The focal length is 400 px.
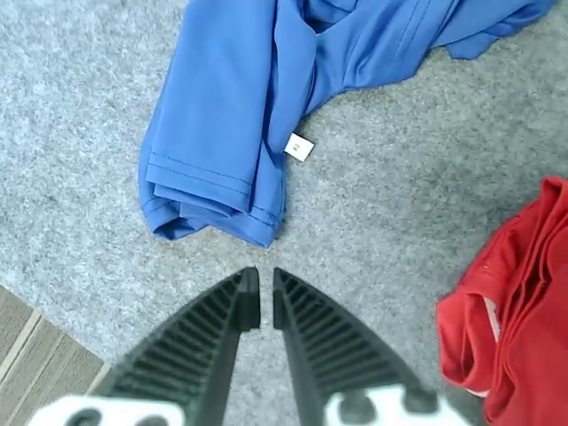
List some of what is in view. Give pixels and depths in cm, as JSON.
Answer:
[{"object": "blue shirt", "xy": [231, 114], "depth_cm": 20.4}]

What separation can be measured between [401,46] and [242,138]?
89 mm

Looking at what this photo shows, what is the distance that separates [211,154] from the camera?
203 mm

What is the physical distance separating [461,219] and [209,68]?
157mm

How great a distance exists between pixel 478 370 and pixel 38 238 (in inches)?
9.77

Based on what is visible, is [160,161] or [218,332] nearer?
[218,332]

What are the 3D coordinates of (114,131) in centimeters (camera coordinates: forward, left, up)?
(22.4, 8.9, 4.3)

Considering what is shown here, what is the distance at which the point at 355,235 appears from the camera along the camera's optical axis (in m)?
0.225

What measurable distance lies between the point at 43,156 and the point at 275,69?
138mm

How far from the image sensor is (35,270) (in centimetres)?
23.3

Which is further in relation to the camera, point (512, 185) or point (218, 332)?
point (512, 185)

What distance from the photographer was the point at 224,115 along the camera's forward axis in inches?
8.01

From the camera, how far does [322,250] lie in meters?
0.227

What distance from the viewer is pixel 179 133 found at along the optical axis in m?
0.203

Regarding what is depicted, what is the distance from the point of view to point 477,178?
0.737 ft

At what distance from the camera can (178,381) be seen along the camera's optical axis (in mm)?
82

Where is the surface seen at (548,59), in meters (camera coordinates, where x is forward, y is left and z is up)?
(0.211, -0.142, 0.079)
